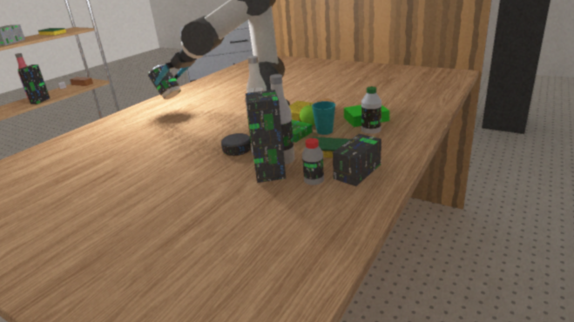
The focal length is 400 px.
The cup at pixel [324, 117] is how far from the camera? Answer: 1158 mm or so.
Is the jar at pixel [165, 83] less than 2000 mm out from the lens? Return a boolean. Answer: True
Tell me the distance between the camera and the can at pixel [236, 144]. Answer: About 1102 mm from the camera.
